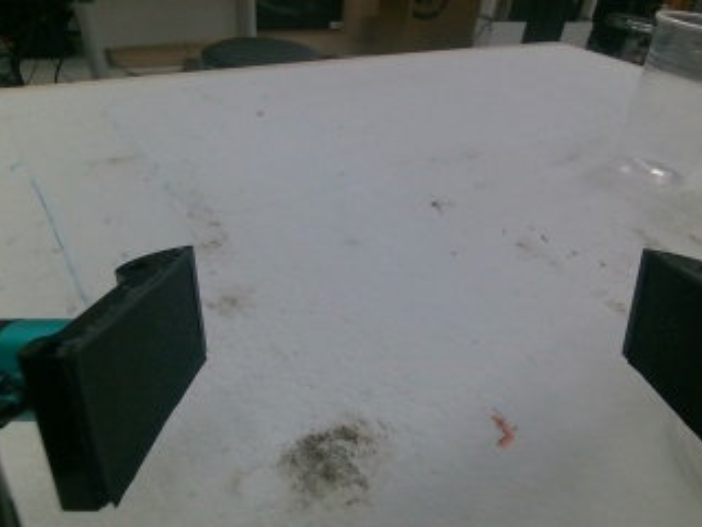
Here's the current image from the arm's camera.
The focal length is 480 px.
Q: Does the photo show a small red fleck?
A: yes
